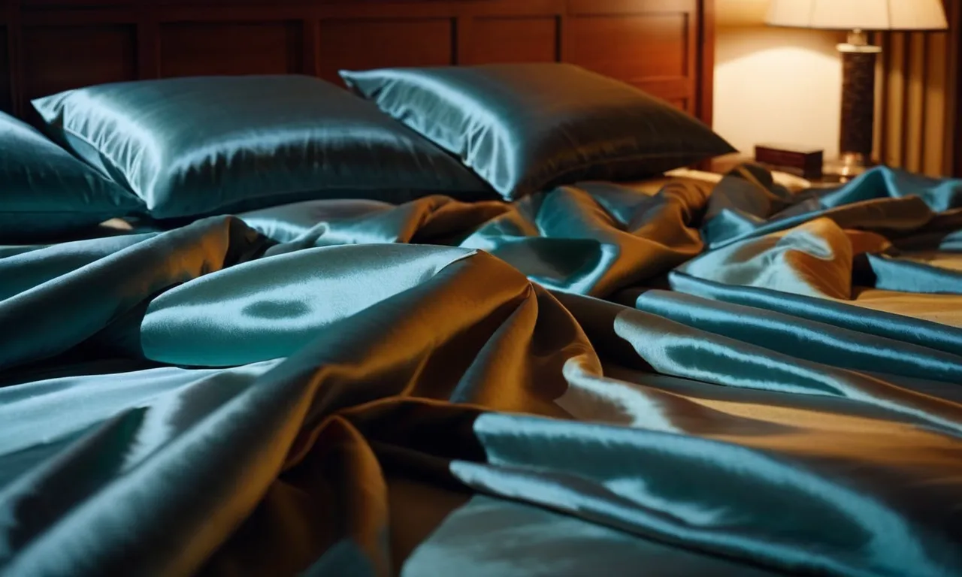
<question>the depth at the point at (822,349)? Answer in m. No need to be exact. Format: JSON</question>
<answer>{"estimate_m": 1.9}</answer>
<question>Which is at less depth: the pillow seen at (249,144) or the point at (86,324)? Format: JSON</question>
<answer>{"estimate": "point at (86,324)"}</answer>
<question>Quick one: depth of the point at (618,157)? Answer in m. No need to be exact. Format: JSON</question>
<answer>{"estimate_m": 2.7}</answer>
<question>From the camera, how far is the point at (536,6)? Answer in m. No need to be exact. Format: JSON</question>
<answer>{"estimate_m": 3.2}</answer>
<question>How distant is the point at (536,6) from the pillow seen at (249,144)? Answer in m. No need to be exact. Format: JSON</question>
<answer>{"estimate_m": 0.9}</answer>
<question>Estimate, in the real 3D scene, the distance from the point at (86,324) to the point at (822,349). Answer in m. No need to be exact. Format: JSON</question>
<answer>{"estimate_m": 0.8}</answer>
